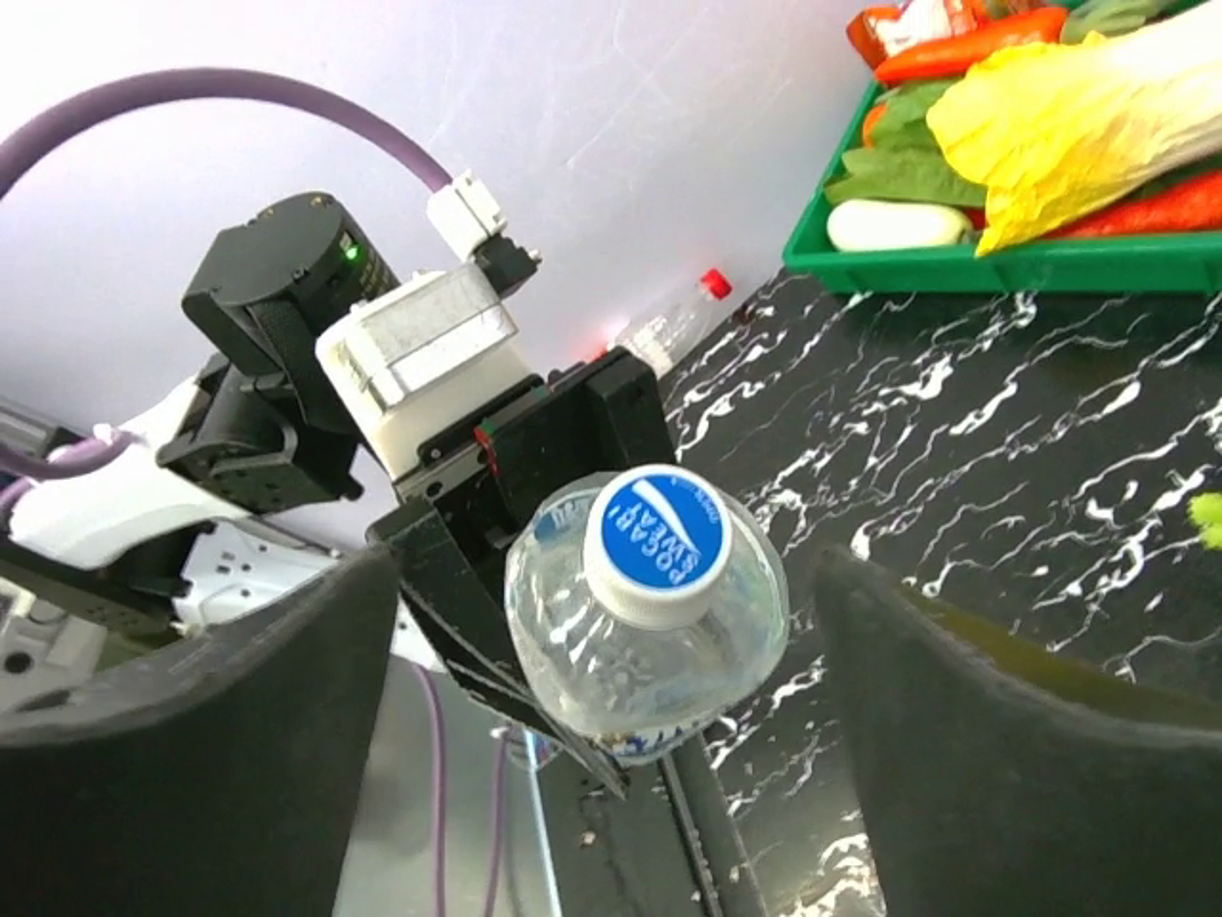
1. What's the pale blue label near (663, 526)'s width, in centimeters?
2.4 cm.
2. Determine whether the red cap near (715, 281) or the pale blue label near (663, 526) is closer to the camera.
The pale blue label.
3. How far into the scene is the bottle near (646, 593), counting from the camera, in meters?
0.148 m.
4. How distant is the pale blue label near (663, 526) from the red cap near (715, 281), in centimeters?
64.1 cm.
